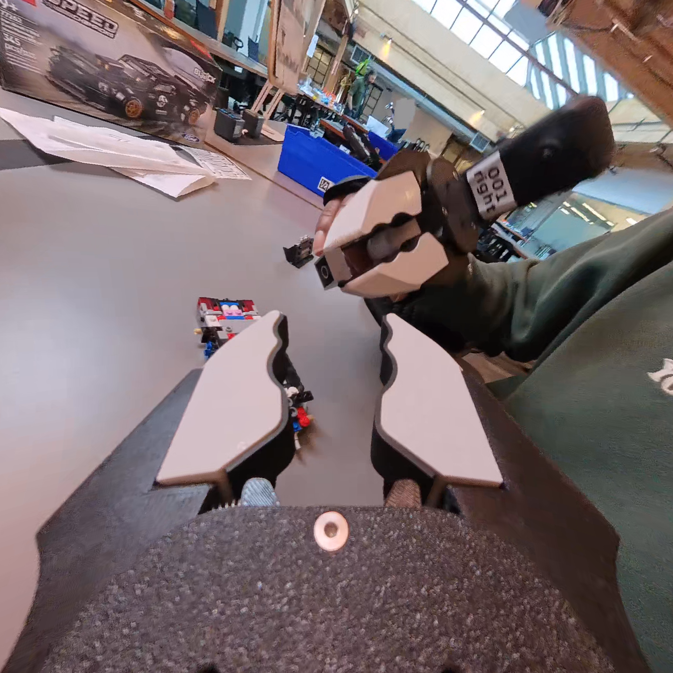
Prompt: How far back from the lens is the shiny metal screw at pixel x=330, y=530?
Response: 2.0 in

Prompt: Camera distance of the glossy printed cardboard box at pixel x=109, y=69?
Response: 16.2 in

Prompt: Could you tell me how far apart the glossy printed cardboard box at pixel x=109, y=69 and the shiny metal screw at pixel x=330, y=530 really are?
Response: 25.4 in

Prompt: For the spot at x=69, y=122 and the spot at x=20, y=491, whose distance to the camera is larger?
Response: The spot at x=69, y=122

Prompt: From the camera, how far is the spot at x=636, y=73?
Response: 144.8 in

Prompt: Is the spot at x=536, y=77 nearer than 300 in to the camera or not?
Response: Yep

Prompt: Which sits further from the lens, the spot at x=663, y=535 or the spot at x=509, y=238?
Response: The spot at x=509, y=238

